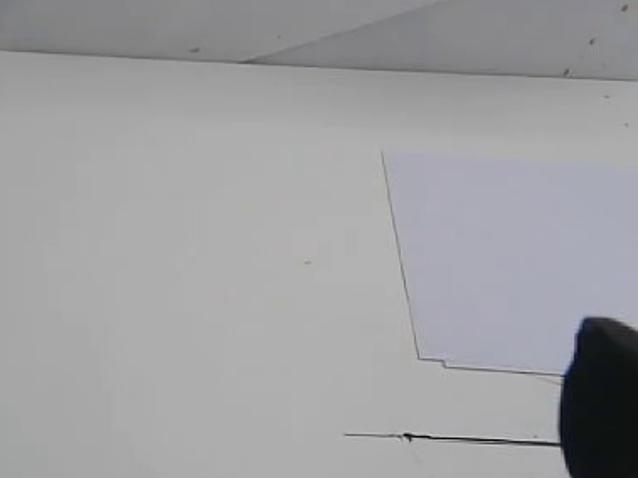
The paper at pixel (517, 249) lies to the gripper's right.
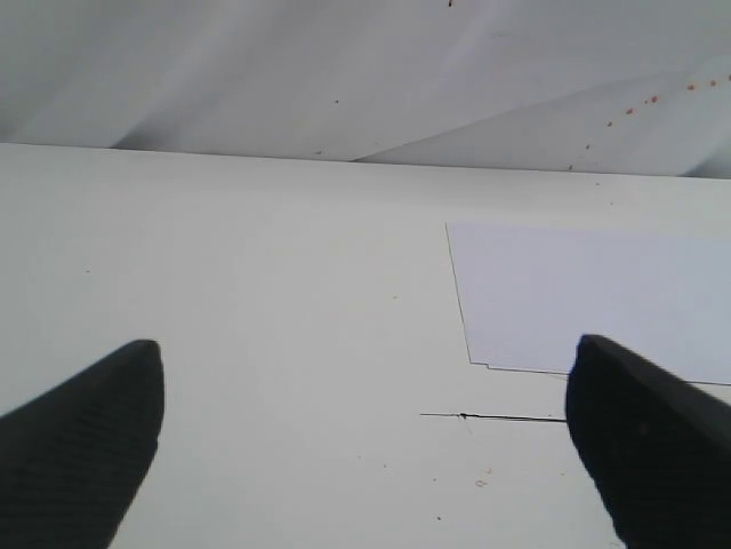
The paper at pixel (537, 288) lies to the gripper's right.
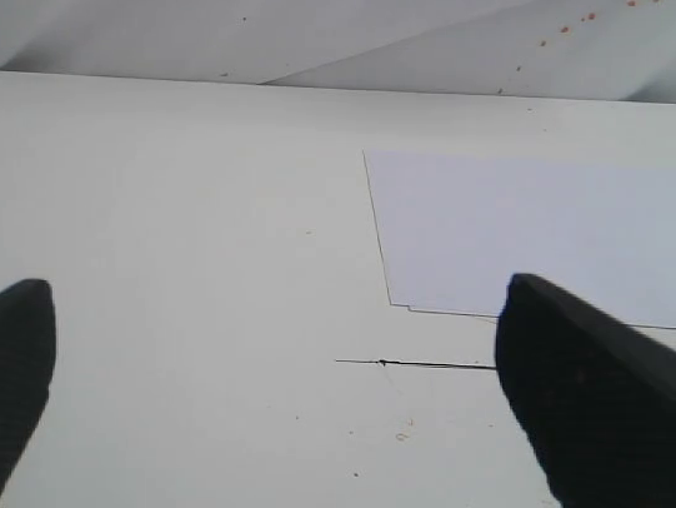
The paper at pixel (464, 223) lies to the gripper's right.
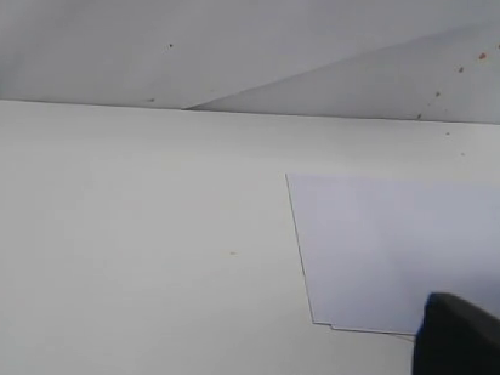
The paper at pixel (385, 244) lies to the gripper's right.
